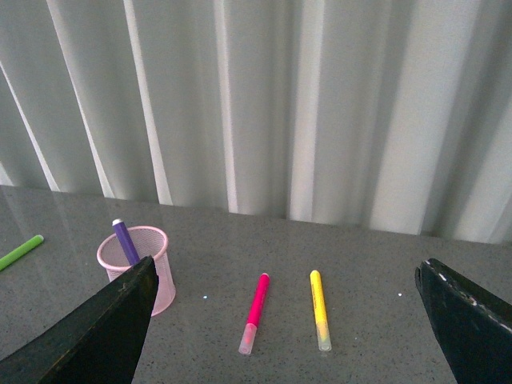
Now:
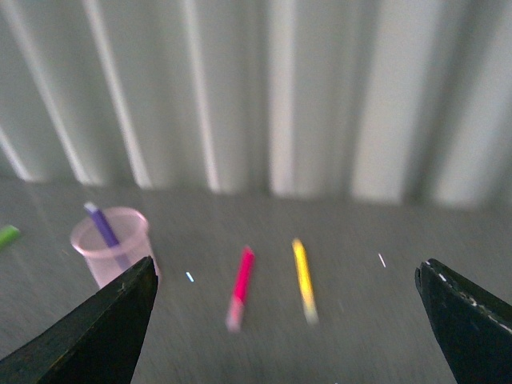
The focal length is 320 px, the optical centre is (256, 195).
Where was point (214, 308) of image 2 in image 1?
[227, 330]
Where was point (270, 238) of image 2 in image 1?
[286, 263]
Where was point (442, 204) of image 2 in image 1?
[462, 241]
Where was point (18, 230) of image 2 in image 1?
[42, 238]
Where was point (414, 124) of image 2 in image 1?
[437, 159]
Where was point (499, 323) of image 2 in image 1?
on the gripper
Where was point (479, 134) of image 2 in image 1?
[503, 173]
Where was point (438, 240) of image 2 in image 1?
hidden
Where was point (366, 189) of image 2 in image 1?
[385, 220]
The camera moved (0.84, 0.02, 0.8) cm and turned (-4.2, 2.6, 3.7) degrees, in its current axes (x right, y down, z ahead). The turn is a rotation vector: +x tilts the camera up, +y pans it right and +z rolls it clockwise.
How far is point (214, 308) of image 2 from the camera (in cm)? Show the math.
In image 1: (227, 330)
Lens distortion: small
Without the rotation = (227, 330) rotated by (4.2, -2.6, -3.7) degrees = (221, 306)
Shift in x = 221 - 214 = 7 px, too small to triangulate
Estimated depth: about 42.0 cm
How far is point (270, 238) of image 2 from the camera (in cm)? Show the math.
In image 1: (286, 263)
Lens distortion: small
Without the rotation = (286, 263) rotated by (4.2, -2.6, -3.7) degrees = (275, 237)
Shift in x = 275 - 270 = 5 px, too small to triangulate
Estimated depth: about 53.8 cm
